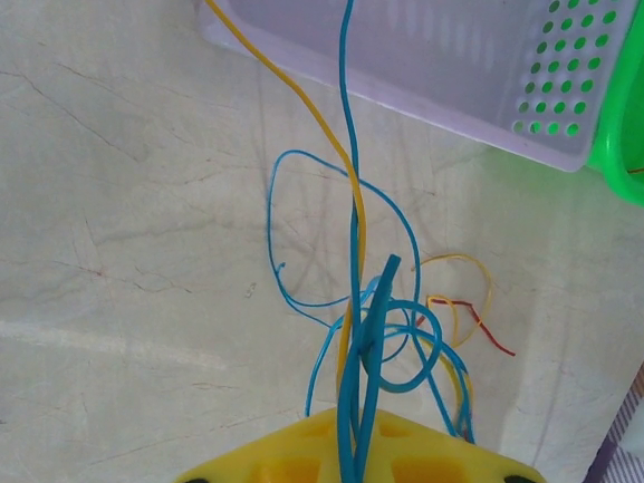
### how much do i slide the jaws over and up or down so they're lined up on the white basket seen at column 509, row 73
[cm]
right: 12.4, up: 5.8

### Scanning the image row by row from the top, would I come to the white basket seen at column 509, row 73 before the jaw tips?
yes

